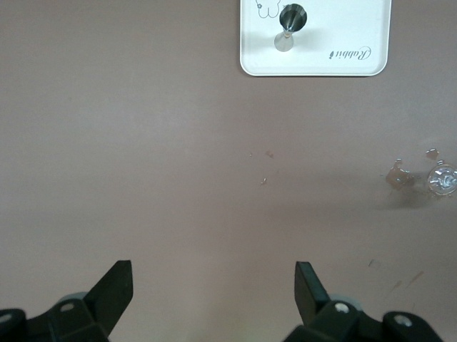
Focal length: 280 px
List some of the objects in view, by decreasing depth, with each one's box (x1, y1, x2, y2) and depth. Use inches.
- clear glass: [428, 164, 457, 195]; 23.9 in
- white tray: [240, 0, 391, 76]; 22.7 in

